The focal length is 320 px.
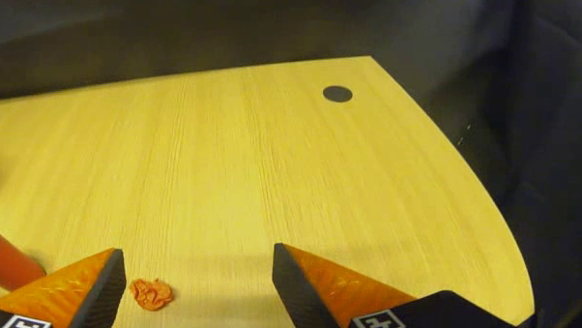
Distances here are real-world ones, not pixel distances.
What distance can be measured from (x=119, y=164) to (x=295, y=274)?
1.175ft

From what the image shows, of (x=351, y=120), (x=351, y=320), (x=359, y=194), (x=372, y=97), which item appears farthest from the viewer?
(x=372, y=97)

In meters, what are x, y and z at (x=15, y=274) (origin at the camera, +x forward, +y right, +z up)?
(0.194, -0.243, -0.139)

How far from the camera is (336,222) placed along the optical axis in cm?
35.6

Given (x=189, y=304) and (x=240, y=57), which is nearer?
(x=189, y=304)

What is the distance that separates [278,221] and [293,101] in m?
0.258

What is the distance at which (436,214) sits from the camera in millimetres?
366

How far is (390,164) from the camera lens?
0.426 m

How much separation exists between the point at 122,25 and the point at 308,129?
0.393m

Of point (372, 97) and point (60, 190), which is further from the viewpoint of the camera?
point (372, 97)

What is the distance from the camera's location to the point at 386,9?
55.9 cm

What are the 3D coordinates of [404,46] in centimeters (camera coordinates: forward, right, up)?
(64.8, 28.2, 28.4)

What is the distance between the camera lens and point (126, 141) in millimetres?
426

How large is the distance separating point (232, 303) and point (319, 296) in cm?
20.0

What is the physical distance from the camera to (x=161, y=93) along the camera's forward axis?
1.727 ft

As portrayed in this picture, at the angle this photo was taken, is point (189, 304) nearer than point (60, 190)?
Yes

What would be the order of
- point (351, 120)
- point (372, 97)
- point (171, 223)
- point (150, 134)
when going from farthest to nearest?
point (372, 97) > point (351, 120) > point (150, 134) > point (171, 223)

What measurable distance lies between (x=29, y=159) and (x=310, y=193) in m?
0.441

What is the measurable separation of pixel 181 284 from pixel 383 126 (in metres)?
0.382

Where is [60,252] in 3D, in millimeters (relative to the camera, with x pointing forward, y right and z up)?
(282, -256, -134)

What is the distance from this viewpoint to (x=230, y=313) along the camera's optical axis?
26.9 cm

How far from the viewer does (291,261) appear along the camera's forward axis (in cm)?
14.6

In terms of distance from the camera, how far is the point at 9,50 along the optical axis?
39.2cm
